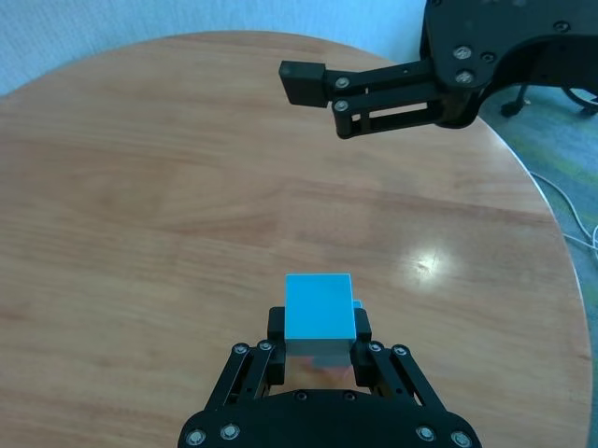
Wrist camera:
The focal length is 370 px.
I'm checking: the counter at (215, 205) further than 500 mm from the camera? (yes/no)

no

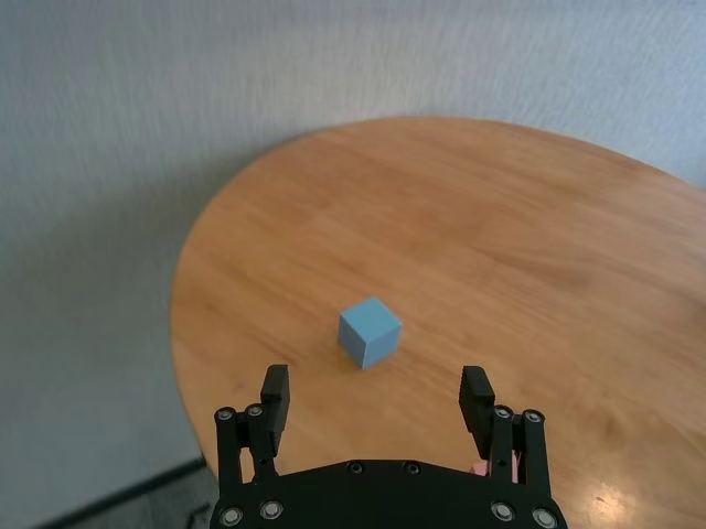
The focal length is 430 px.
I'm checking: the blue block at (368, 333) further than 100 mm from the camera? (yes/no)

yes

